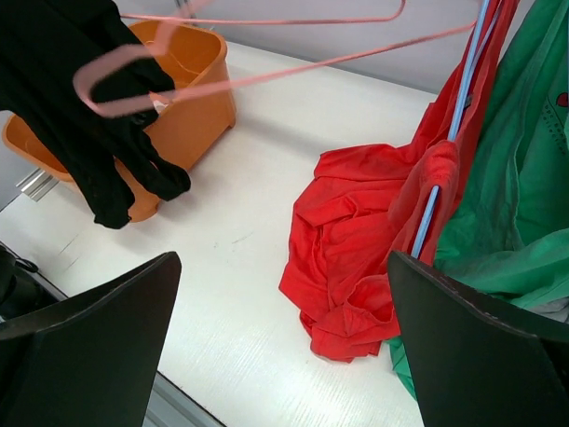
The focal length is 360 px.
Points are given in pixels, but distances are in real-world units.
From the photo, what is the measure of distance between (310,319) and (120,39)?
1.400 feet

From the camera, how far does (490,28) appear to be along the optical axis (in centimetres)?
22.1

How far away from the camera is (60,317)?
0.082m

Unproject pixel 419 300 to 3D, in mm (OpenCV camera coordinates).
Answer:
(44, 28, 116)

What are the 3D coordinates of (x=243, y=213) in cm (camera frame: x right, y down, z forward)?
(-7.3, -0.1, 64.8)

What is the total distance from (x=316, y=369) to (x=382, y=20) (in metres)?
0.638

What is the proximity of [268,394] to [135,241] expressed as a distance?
357 millimetres

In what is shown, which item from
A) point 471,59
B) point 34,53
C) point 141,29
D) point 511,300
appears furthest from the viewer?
point 141,29

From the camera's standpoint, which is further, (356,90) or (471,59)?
(356,90)

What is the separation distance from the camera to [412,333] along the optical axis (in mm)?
123

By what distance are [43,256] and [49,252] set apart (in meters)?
0.013

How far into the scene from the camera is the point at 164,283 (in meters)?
0.132

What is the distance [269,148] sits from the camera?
72.5cm

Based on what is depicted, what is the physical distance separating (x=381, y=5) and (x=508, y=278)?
0.595 metres

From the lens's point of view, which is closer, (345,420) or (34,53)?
(34,53)

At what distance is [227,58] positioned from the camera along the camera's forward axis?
916mm

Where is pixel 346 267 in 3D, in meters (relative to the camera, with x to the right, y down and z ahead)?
(0.089, 0.076, 0.515)

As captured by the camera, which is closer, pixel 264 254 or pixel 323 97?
pixel 264 254

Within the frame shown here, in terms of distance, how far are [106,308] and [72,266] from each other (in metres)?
0.648

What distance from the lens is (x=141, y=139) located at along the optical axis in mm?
462

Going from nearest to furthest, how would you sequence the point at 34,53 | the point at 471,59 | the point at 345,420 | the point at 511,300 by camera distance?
the point at 471,59 → the point at 511,300 → the point at 34,53 → the point at 345,420

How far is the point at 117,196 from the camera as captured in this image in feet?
1.685

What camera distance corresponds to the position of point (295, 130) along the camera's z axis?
74.3cm
